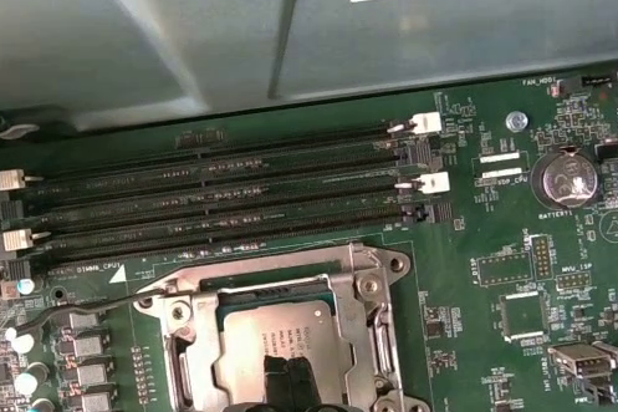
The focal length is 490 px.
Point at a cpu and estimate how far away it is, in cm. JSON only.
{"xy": [265, 331], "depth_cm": 17.4}
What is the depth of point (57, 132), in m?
0.182
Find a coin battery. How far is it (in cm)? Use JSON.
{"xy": [562, 178], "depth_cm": 17.8}
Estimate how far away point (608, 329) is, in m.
0.184
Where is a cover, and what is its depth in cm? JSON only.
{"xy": [364, 309], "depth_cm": 17.6}
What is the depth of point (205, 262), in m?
0.182
